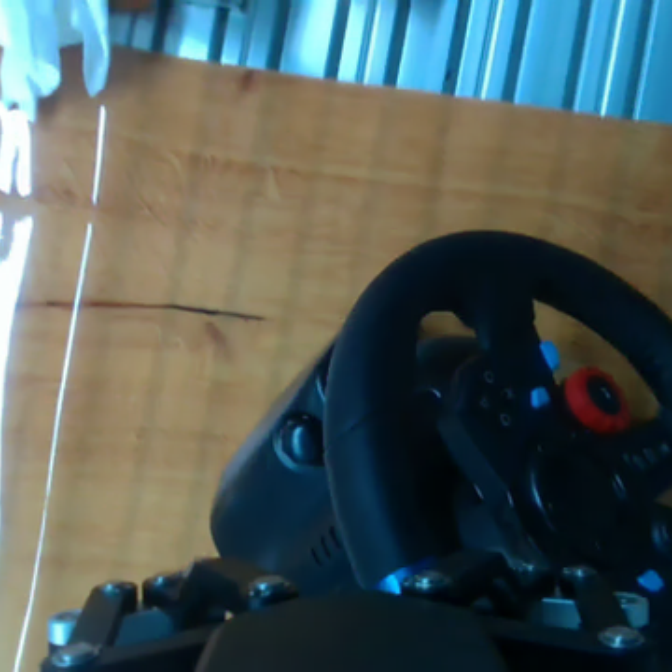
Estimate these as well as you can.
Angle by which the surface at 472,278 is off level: 39°
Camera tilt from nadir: 4°
